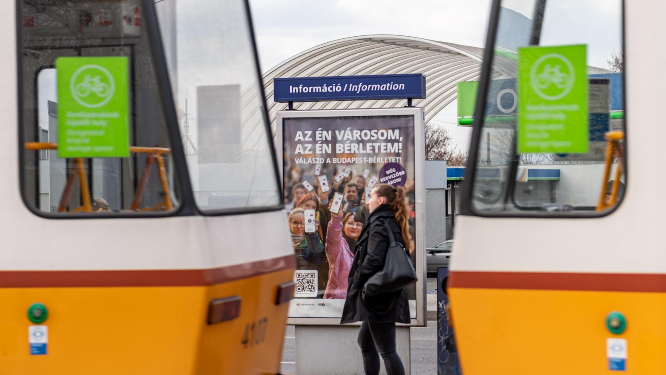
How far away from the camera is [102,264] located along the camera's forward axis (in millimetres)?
3234

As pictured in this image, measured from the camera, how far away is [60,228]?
3279 millimetres

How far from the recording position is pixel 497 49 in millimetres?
3148

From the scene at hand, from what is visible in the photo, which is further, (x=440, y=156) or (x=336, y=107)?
(x=440, y=156)

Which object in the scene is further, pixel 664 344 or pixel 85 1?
pixel 85 1

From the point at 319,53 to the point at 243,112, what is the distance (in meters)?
29.6

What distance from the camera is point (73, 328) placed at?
322cm

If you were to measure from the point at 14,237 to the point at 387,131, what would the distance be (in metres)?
4.97

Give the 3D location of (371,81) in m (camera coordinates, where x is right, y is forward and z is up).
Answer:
(0.37, 8.09, 1.04)

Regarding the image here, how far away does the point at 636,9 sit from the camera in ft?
9.52

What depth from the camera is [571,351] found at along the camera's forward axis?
288 centimetres

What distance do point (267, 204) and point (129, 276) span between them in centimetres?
106

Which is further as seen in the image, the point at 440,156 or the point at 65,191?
the point at 440,156

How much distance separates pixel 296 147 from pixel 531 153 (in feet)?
16.8

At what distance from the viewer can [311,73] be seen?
3394cm

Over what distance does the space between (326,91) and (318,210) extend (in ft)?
3.93

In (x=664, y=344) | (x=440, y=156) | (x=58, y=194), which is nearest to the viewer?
(x=664, y=344)

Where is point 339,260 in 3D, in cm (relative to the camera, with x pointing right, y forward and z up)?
(7, 812, -72)

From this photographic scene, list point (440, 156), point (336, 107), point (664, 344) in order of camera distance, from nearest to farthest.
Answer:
point (664, 344), point (336, 107), point (440, 156)

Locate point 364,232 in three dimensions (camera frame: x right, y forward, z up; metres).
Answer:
(0.26, 6.75, -0.37)

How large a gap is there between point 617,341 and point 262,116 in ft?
7.47

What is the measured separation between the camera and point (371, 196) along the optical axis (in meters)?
6.80

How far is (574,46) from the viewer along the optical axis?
305 centimetres
